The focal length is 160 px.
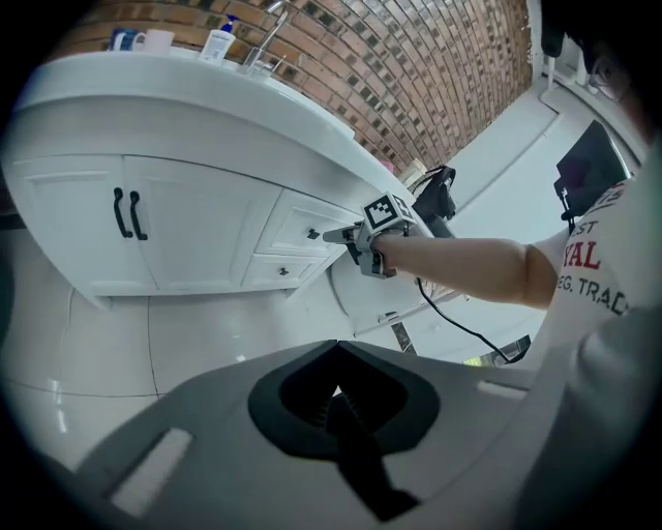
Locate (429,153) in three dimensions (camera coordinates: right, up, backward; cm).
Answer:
(74.4, 86.1, -96.0)

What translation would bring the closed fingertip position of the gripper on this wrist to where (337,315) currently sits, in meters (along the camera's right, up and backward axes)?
(0.014, -0.297, -0.921)

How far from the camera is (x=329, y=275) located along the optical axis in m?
1.191

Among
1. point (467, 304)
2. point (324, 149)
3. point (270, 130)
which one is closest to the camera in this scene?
point (270, 130)

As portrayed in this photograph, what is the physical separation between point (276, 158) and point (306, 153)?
55 millimetres

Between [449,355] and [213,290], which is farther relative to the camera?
[449,355]

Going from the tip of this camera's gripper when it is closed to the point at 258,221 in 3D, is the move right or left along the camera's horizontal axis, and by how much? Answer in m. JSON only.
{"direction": "left", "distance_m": 0.185}

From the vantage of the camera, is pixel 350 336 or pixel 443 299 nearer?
pixel 443 299

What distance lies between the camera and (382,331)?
1.191 meters

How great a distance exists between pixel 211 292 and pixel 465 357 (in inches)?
65.29

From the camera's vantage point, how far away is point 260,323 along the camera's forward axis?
681 millimetres

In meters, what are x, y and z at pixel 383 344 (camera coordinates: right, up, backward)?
(0.383, -0.634, -1.121)

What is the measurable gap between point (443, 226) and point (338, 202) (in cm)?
69.7

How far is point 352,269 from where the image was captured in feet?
3.329

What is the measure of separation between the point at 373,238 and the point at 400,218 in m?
0.061

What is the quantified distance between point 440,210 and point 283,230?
2.951 feet

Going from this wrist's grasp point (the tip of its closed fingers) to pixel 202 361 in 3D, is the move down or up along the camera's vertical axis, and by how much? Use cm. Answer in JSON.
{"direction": "down", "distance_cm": 32.4}

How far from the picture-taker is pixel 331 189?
34.7cm

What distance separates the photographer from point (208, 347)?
1.571ft

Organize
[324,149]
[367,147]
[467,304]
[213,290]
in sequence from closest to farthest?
1. [324,149]
2. [213,290]
3. [367,147]
4. [467,304]

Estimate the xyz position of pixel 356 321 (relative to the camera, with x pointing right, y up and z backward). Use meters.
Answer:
(0.161, -0.426, -1.106)

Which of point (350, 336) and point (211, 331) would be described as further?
point (350, 336)

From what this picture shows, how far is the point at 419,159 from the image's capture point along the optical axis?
98.6 centimetres

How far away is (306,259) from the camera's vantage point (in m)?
0.571

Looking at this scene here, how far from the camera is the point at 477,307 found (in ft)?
2.959

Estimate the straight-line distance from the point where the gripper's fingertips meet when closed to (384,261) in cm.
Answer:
22.2

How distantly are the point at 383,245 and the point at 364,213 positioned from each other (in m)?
0.072
